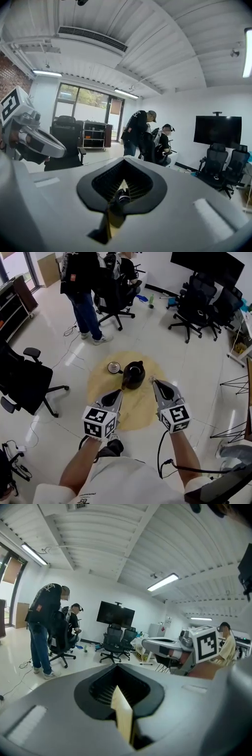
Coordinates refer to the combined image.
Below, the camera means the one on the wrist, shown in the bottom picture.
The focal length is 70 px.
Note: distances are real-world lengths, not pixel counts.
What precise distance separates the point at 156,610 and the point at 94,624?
290.7cm

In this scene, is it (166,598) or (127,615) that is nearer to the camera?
(127,615)

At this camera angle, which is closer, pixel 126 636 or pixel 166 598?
pixel 126 636

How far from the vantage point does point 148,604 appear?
10.702ft

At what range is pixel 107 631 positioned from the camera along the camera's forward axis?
2.348m

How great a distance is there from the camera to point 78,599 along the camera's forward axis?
237.4 centimetres

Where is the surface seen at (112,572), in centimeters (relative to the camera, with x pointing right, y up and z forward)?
(-47.8, 220.1, 238.3)

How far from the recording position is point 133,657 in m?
2.750

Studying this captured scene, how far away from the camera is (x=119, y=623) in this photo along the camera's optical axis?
2528 millimetres

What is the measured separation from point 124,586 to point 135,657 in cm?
291.7

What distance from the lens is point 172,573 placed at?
1.292 metres

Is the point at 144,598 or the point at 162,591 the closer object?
the point at 162,591

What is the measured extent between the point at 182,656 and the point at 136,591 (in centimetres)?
335.5

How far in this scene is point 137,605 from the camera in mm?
3109

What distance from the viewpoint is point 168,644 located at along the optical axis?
0.561ft

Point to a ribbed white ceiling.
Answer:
(110, 533)

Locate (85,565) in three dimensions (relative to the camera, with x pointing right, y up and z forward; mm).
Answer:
(-1471, 2457, 2001)

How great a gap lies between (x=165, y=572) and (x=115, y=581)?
1.891 m
